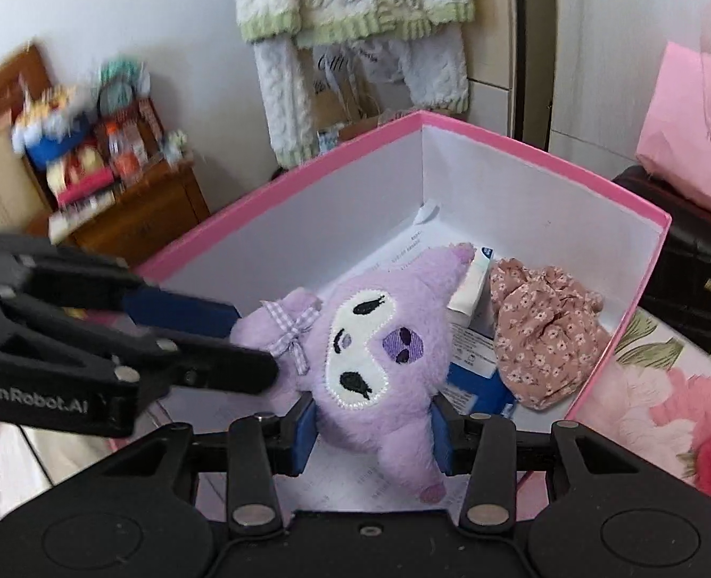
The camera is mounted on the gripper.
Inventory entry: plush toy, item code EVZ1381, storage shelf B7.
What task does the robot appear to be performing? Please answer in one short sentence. A gripper appears to be holding a purple plush toy over an open box, either placing it inside or lifting it out.
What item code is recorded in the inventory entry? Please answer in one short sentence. The recorded item code is EVZ1381.
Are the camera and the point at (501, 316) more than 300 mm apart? No
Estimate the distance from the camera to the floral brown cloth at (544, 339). It's about 206 mm away.
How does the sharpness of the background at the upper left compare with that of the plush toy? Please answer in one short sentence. The background at the upper left appears blurrier than the plush toy.
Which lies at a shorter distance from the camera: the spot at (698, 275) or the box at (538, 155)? The box is nearer.
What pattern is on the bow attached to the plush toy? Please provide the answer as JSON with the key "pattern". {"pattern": "checked"}
